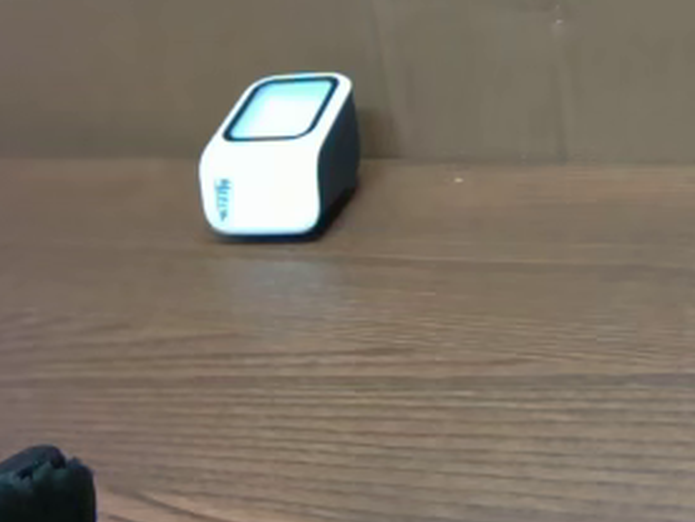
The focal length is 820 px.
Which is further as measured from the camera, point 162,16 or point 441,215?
point 162,16

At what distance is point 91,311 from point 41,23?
0.387 meters

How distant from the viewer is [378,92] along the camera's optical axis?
2.232 feet

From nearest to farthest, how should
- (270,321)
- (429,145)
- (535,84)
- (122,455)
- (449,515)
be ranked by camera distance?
(449,515) < (122,455) < (270,321) < (535,84) < (429,145)

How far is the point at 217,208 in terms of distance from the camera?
23.65 inches

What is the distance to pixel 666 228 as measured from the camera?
50.8cm

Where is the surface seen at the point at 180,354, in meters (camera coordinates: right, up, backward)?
(-0.092, -0.052, -0.499)

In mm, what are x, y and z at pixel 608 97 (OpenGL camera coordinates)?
(196, 123, -588)

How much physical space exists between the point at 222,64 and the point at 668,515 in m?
0.563

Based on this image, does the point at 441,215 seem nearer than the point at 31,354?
No

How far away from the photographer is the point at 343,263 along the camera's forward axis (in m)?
0.558

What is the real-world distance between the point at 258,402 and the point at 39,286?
24.8cm

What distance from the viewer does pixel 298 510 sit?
1.212 ft

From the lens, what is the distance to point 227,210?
1.961 ft

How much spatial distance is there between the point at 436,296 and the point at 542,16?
23.8 cm

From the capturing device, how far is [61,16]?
2.665 ft

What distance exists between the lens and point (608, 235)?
51.4cm

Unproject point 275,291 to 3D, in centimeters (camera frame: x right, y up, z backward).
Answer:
(-4.2, -1.8, -54.2)

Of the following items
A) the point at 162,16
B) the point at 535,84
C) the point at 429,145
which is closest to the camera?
the point at 535,84

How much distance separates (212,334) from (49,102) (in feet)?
1.545

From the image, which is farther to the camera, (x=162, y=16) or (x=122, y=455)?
(x=162, y=16)

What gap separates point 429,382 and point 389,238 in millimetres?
169

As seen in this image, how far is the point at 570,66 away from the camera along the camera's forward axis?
23.23 inches
